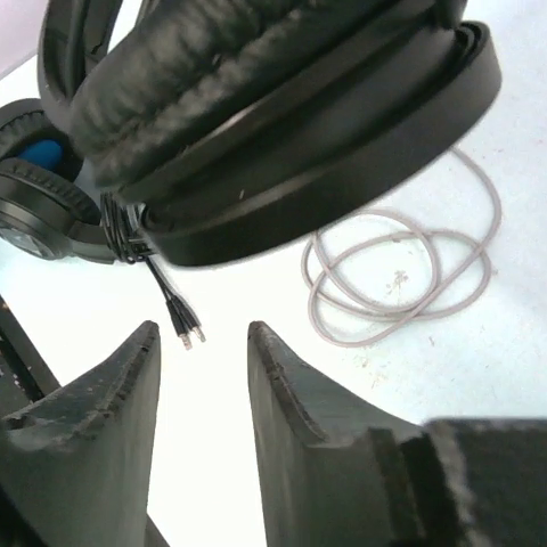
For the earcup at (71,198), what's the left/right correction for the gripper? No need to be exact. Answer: 4 in left.
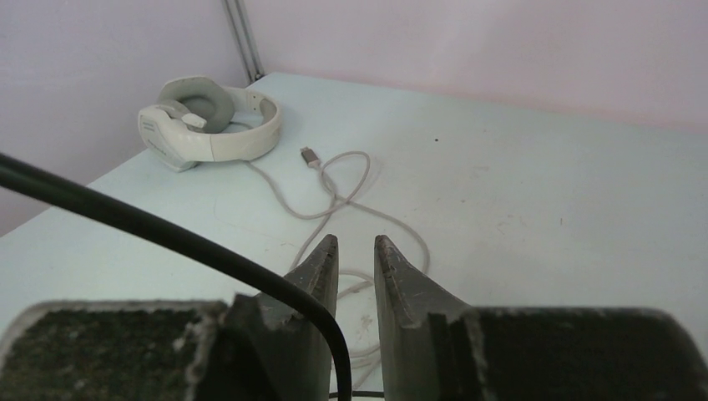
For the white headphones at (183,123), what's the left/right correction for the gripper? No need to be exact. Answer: 9 in left.
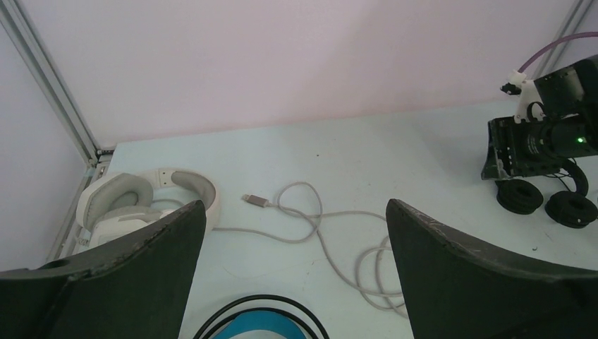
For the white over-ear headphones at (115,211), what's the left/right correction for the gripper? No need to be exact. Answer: 10 in left.
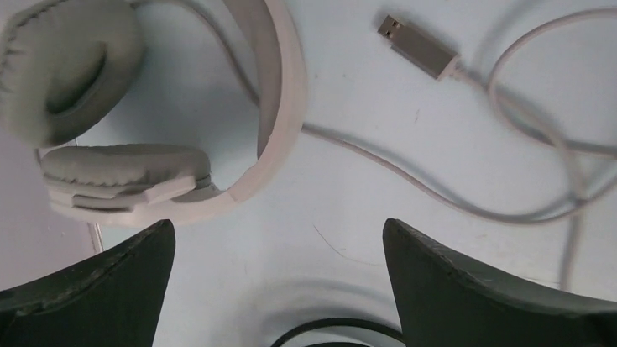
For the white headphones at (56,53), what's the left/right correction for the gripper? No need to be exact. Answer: 5 in left.
